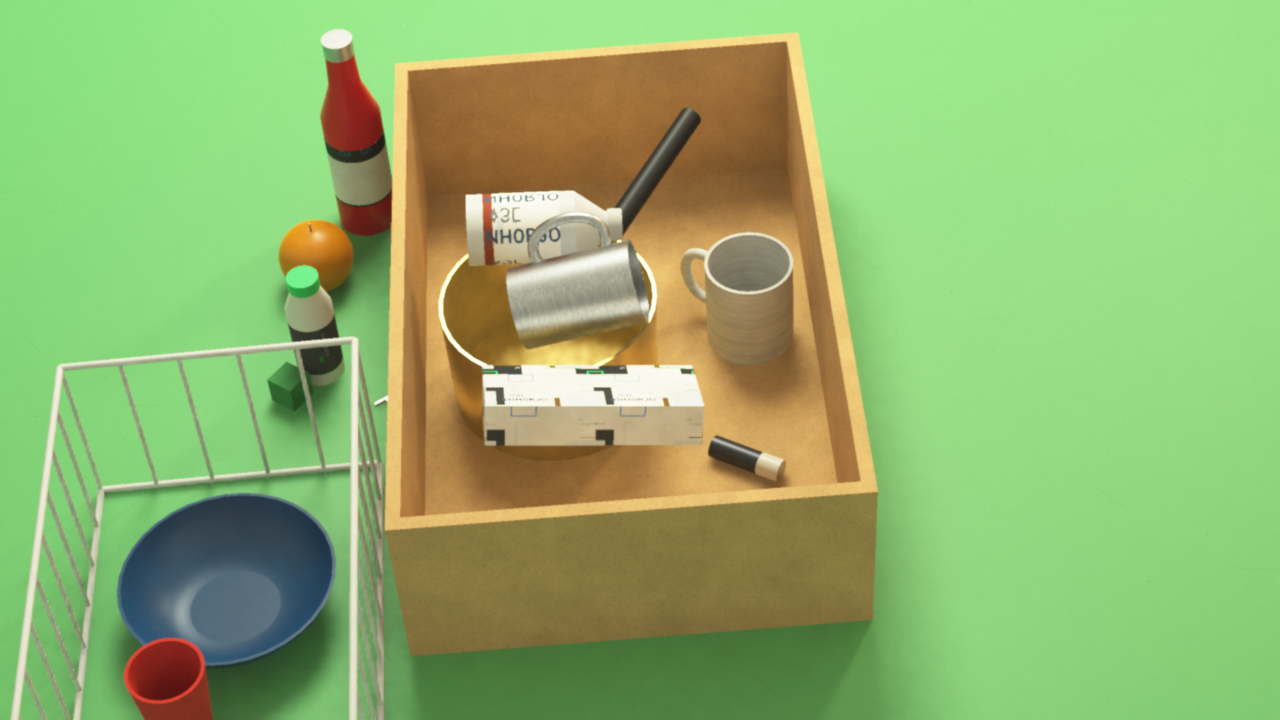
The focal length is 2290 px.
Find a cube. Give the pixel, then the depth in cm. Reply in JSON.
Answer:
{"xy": [289, 386], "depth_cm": 216.3}

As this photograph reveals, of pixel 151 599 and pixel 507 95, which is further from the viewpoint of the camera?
pixel 507 95

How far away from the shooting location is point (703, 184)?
2369mm

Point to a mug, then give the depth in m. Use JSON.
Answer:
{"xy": [576, 288], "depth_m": 2.028}

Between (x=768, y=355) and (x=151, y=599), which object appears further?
(x=768, y=355)

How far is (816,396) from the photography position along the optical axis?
84.82 inches

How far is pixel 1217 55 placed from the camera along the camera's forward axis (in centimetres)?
247.6

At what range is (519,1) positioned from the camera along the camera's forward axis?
2604 millimetres

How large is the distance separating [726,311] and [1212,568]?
0.498m

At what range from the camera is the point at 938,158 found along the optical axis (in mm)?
2383

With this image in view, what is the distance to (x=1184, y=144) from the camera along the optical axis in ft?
7.804

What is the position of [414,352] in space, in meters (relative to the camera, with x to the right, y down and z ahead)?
(-0.207, -0.007, 2.097)

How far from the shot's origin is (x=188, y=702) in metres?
1.842

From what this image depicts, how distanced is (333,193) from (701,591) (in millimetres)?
698

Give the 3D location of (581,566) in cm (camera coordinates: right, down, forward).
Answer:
(-4.9, 17.1, 189.8)

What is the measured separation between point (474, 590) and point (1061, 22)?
40.62 inches

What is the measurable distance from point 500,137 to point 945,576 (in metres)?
0.667

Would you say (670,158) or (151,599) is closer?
(151,599)

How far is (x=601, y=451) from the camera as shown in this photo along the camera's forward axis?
2120 millimetres
